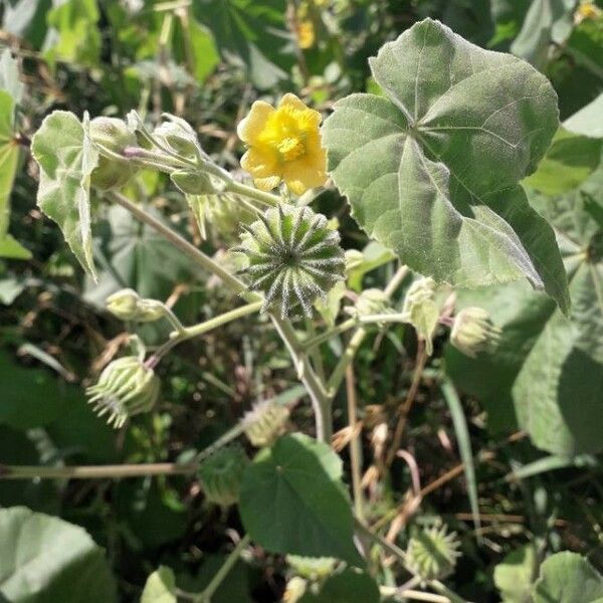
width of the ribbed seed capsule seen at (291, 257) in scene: 1 inch
